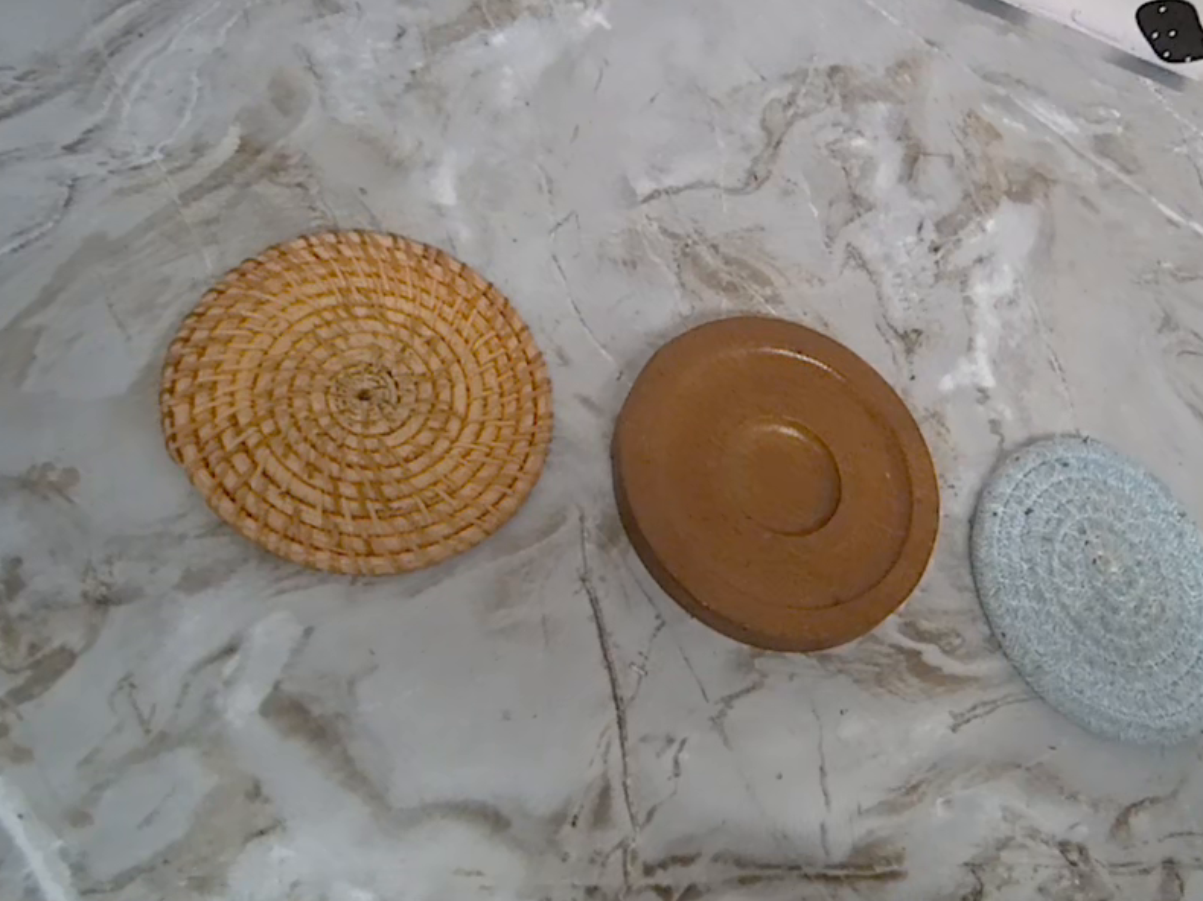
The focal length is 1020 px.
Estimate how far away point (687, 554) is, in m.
0.31
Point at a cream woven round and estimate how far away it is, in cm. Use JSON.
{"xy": [352, 364], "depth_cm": 30.4}
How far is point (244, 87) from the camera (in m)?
0.34
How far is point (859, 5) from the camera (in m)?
0.45
